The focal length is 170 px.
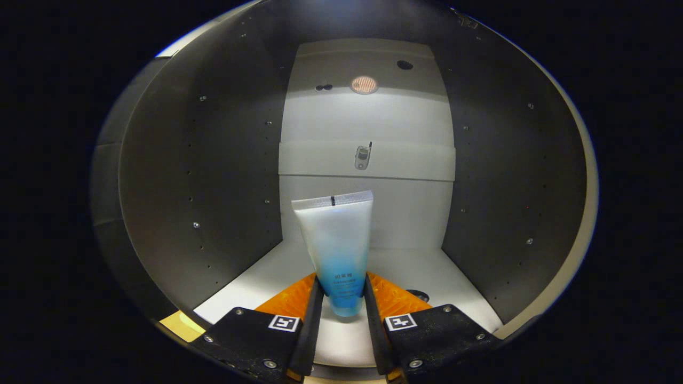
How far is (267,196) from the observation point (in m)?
0.282

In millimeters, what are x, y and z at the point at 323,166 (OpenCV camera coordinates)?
(-41, -65, 296)

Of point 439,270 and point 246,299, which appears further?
point 439,270

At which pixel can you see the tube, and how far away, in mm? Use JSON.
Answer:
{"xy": [338, 240], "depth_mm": 95}

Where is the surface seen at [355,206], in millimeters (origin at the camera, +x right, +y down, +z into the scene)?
(4, 5, 91)

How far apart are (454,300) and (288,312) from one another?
204 millimetres

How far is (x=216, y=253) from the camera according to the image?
0.527 ft

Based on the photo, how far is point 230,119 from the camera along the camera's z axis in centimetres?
16.7

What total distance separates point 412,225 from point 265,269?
0.264 metres

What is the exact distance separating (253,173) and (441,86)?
0.411m

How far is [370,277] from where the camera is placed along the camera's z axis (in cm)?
13.0

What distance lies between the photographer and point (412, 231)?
0.301 m

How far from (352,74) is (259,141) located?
0.794 feet

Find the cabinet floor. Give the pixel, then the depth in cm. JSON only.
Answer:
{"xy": [426, 272], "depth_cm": 23.5}

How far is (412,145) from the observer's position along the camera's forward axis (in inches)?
10.89

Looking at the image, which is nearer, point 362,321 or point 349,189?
point 362,321

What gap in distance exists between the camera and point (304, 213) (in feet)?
0.299

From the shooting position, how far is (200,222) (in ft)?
0.465
